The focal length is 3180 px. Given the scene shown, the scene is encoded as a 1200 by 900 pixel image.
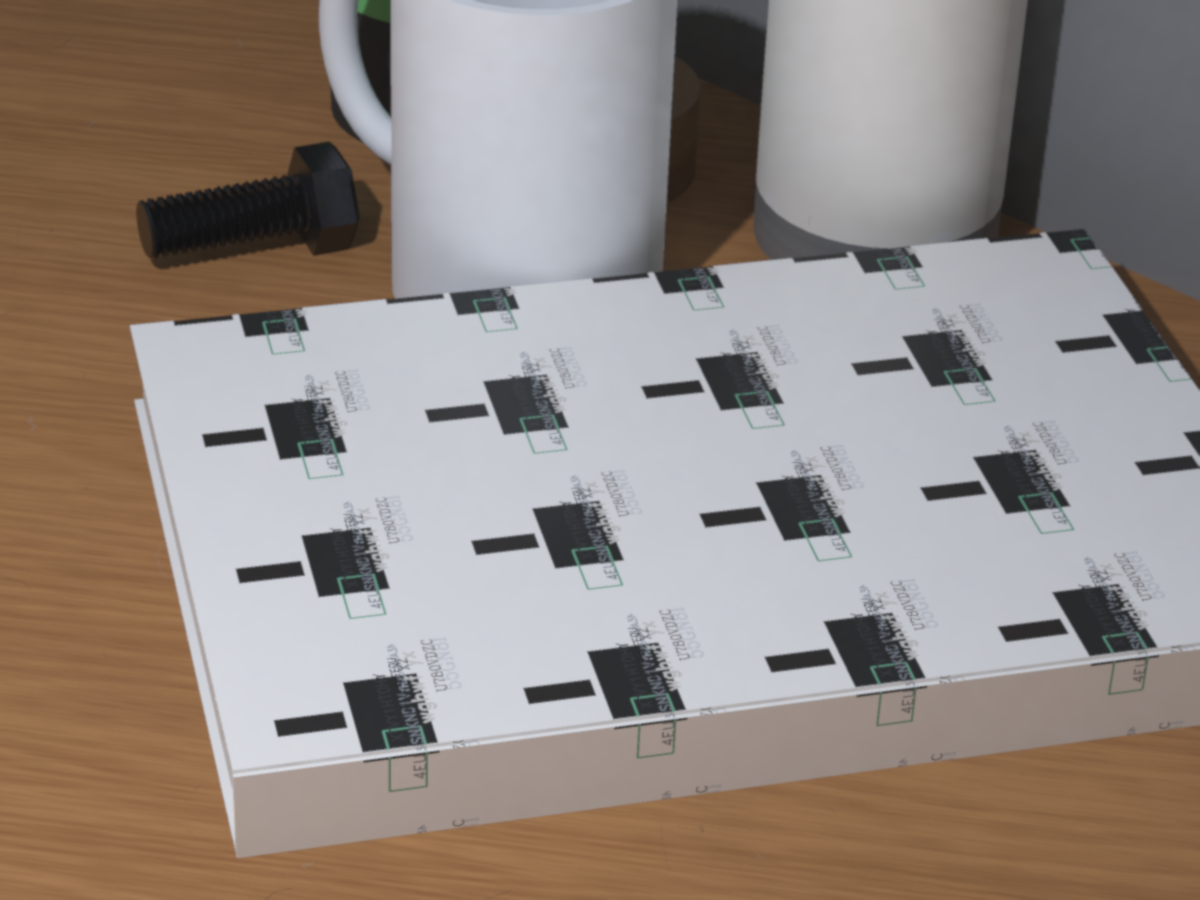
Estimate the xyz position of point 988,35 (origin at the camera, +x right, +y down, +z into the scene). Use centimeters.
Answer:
(9.6, -10.3, 78.9)

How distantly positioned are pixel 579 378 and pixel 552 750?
0.129 m

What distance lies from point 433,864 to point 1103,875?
0.446ft

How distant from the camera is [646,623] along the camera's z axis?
67.3cm

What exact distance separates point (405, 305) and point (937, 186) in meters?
0.141

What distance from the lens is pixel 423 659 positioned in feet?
2.168

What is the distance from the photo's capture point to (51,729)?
67.3 cm

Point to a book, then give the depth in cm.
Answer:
(673, 532), 70.0 cm

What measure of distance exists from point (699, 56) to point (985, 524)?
0.253m

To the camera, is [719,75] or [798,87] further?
[719,75]

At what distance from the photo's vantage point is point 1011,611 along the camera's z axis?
68.1 centimetres

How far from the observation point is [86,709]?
679mm

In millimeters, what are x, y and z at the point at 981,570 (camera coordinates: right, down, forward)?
(83, 26, 693)

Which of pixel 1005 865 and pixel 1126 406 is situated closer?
pixel 1005 865

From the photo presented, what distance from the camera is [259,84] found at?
90.7 centimetres

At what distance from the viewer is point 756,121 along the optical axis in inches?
35.42

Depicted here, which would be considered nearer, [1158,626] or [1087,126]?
[1158,626]

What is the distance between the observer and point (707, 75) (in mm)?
917
